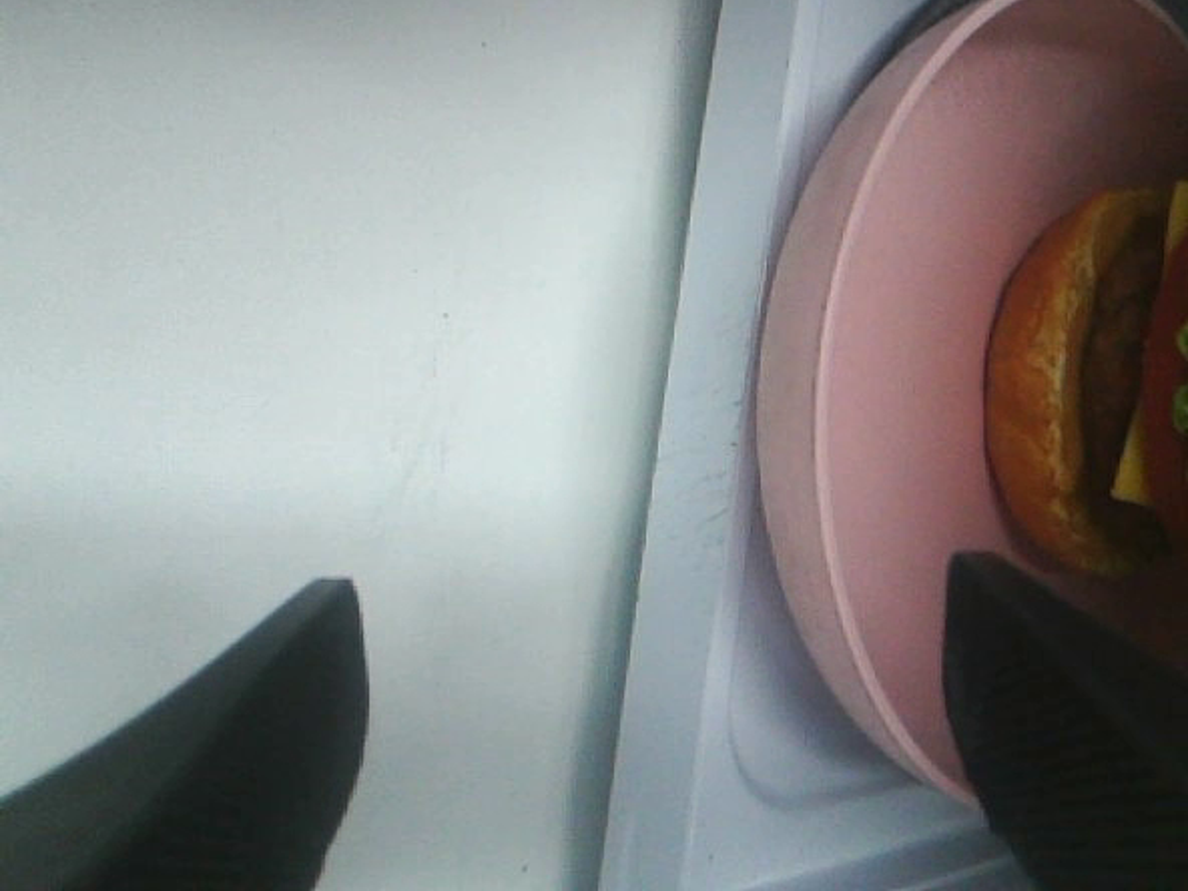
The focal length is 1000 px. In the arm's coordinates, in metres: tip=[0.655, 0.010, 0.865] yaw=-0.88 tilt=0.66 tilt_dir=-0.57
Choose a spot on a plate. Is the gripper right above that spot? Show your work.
Plate: pixel (902, 430)
Where the gripper would land: (306, 445)
Gap right in the picture ≈ 0.138 m
Gap up in the picture ≈ -0.008 m
Picture right, in the arm's axes = (cos(yaw), sin(yaw)) = (cos(-0.88), sin(-0.88)) = (0.637, -0.771)
Picture up, in the arm's axes = (-sin(yaw), cos(yaw)) = (0.771, 0.637)
Move = gap right * picture right + gap up * picture up = 0.138 * (0.637, -0.771) + (-0.008) * (0.771, 0.637) = (0.082, -0.111) m
Goal = tip + move = (0.655, 0.010) + (0.082, -0.111) = (0.737, -0.101) m
Length of the move = sqrt(0.082^2 + (-0.111)^2) = 0.138 m
Lined up (within 0.02 m)? 0.138 >= 0.02, so no
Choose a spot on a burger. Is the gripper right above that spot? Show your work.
Burger: pixel (1144, 402)
Where the gripper would land: (306, 445)
Gap right in the picture ≈ 0.165 m
Gap up in the picture ≈ 0.005 m
Picture right, in the arm's axes = (cos(yaw), sin(yaw)) = (cos(-0.88), sin(-0.88)) = (0.637, -0.771)
Picture up, in the arm's axes = (-sin(yaw), cos(yaw)) = (0.771, 0.637)
Move = gap right * picture right + gap up * picture up = 0.165 * (0.637, -0.771) + 0.005 * (0.771, 0.637) = (0.109, -0.124) m
Goal = tip + move = (0.655, 0.010) + (0.109, -0.124) = (0.764, -0.114) m
Length of the move = sqrt(0.109^2 + (-0.124)^2) = 0.165 m
Lined up (within 0.02 m)? 0.165 >= 0.02, so no
